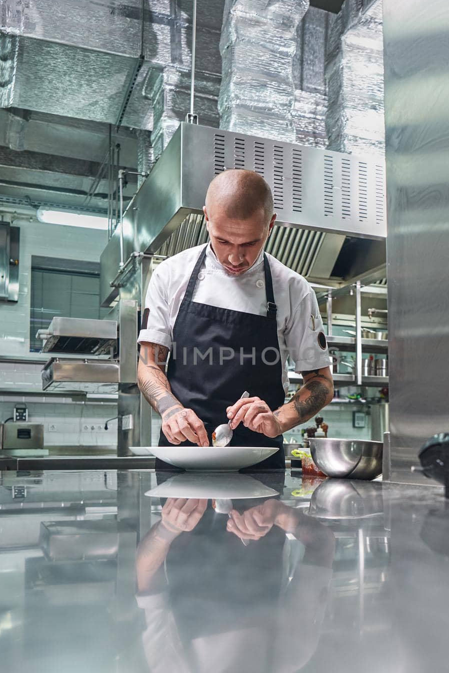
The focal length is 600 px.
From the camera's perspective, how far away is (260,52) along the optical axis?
3292mm

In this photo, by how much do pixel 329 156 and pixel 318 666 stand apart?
3227 mm

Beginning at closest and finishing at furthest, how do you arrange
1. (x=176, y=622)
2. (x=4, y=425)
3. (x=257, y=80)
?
1. (x=176, y=622)
2. (x=257, y=80)
3. (x=4, y=425)

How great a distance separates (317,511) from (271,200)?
1.36m

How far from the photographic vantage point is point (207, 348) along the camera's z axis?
182 cm

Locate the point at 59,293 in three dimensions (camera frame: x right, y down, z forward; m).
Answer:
(-1.80, -0.46, 6.54)

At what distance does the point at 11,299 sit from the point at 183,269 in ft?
15.4

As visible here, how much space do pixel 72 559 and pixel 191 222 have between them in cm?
295

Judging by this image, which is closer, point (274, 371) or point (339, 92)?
point (274, 371)

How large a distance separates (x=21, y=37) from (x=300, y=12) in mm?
1488

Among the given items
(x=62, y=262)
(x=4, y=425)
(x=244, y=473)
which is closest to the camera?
(x=244, y=473)

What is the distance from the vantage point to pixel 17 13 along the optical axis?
3.06 metres

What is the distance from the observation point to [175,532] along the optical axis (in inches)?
19.8

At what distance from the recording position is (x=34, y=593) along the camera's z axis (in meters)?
0.30

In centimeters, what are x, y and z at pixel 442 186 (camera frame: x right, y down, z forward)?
(42, -29, 116)

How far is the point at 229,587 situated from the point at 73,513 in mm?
386

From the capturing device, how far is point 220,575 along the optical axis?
0.34 metres

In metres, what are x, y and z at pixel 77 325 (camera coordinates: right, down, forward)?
(-0.86, -0.07, 3.50)

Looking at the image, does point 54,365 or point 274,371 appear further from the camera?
point 54,365

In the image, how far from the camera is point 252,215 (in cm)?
180

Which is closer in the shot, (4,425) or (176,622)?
(176,622)

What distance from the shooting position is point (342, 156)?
3241 millimetres

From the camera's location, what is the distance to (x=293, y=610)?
0.88ft
